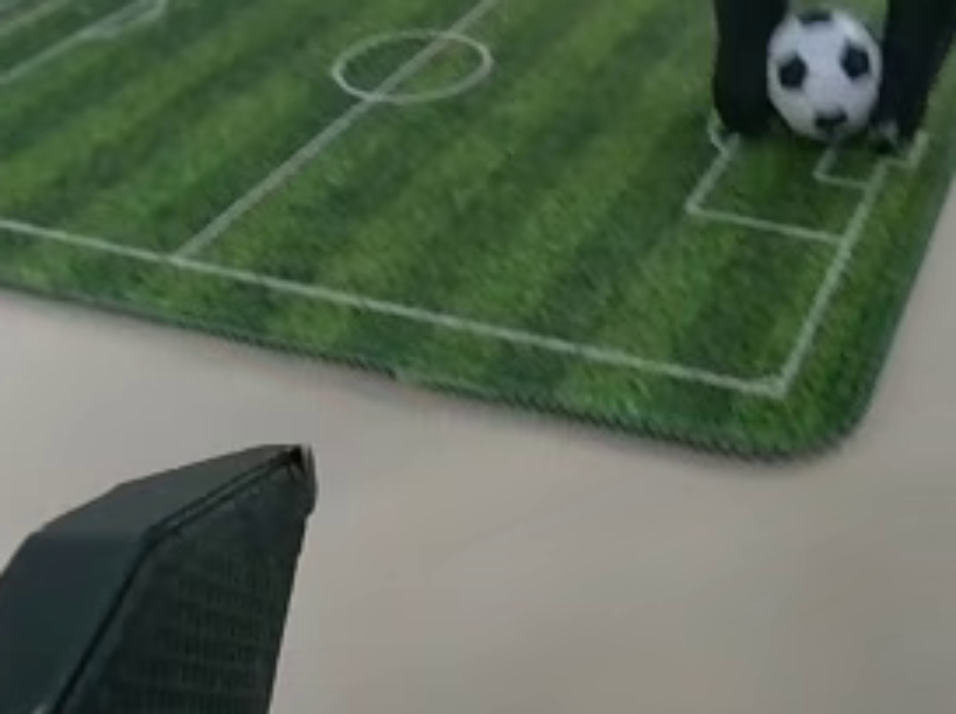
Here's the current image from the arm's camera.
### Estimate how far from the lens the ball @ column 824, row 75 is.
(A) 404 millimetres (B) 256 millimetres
B

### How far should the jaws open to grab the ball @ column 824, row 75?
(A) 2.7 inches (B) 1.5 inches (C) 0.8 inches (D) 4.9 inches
C

